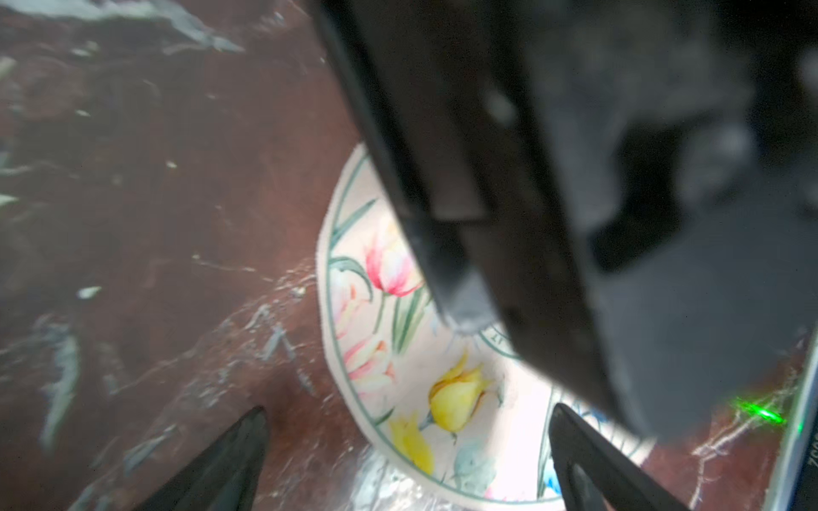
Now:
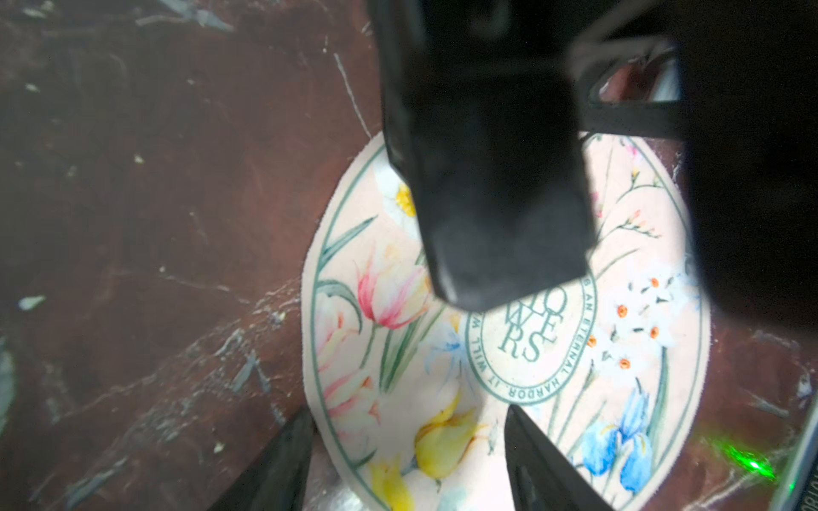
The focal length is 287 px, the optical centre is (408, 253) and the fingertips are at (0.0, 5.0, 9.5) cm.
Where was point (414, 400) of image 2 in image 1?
[425, 360]
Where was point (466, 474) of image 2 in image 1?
[479, 426]
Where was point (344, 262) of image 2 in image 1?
[352, 241]
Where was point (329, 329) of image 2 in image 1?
[344, 300]
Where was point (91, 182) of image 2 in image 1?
[133, 187]
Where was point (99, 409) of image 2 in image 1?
[149, 381]
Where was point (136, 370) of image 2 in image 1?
[178, 346]
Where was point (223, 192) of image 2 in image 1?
[244, 187]
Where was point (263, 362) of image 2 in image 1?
[288, 332]
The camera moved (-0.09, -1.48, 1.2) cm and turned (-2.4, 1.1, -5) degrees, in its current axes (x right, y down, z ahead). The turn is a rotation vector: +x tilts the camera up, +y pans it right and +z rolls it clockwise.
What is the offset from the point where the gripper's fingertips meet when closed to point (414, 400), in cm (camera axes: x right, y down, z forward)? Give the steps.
Same point in image 1: (425, 360)
Lens distortion: small
Corrected for the turn = (425, 360) rotated by (2.4, -1.1, 5) degrees = (411, 347)
Disparity in y = 347 - 400 = -53 px
Pixels from centre = 347 - 253 = 94 px
Depth = (focal length · move down - pixels from centre · move ahead) / disparity = (287 · (-1.48) - 94 · 1.2) / (-53) = (-424.76 - 112.8) / (-53) = -537.56 / (-53) = 10.1 cm
Right of the camera ≈ 0.2 cm
Down from the camera ≈ 4.9 cm
From the fingertips = (right, down, depth) - fingertips = (0.2, 4.9, 10.1) - (0.0, 5.0, 9.5) = (0.2, -0.1, 0.6) cm
Between the fingers? maybe
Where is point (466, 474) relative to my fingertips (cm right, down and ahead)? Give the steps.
Same point in image 1: (479, 426)
Lens distortion: small
Corrected for the turn = (479, 426) rotated by (2.4, -1.1, 5) degrees = (457, 414)
Disparity in y = 414 - 474 = -60 px
Pixels from centre = 414 - 253 = 161 px
Depth = (focal length · move down - pixels from centre · move ahead) / disparity = (287 · (-1.48) - 161 · 1.2) / (-60) = (-424.76 - 193.2) / (-60) = -617.96 / (-60) = 10.3 cm
Right of the camera ≈ 2.1 cm
Down from the camera ≈ 7.4 cm
From the fingertips = (right, down, depth) - fingertips = (2.1, 7.4, 10.3) - (0.0, 5.0, 9.5) = (2.1, 2.4, 0.8) cm
Between the fingers? no
